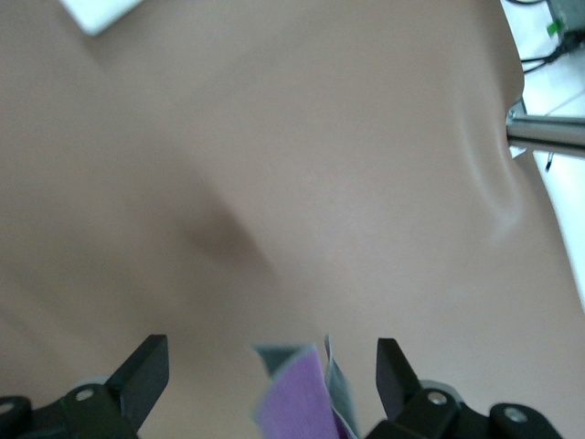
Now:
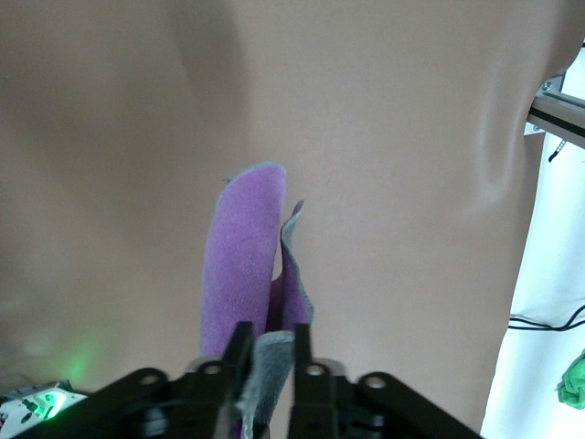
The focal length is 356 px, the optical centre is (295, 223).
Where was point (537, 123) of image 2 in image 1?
[519, 145]
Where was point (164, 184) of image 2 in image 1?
[219, 319]
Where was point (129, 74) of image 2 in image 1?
[165, 242]
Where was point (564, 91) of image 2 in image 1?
[529, 113]
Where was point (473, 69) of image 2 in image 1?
[443, 126]
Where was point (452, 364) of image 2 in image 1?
[556, 388]
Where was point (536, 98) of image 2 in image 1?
[507, 127]
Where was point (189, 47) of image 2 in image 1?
[207, 203]
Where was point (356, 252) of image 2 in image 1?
[410, 314]
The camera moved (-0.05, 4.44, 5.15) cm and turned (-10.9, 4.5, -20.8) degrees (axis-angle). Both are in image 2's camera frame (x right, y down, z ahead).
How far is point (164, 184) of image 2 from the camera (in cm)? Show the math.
In image 1: (219, 319)
Lens distortion: small
Without the rotation = (219, 319) rotated by (10.9, -4.5, 20.8) degrees = (175, 214)
Shift in y = 214 - 184 = 30 px
Pixels from centre = 214 - 223 = -9 px
Depth = (focal length * move down - pixels from centre * move ahead) / shift = (356 * 4.44 - (-9) * 5.15) / 30 = (1580.64 - (-46.35)) / 30 = 1626.99 / 30 = 54.2 cm
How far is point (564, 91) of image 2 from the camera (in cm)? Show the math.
In image 1: (529, 113)
Lens distortion: small
Without the rotation = (529, 113) rotated by (10.9, -4.5, 20.8) degrees = (538, 132)
Shift in y = 132 - 91 = 41 px
Pixels from centre = 132 - 223 = -91 px
Depth = (focal length * move down - pixels from centre * move ahead) / shift = (356 * 4.44 - (-91) * 5.15) / 41 = (1580.64 - (-468.65)) / 41 = 2049.29 / 41 = 50.0 cm
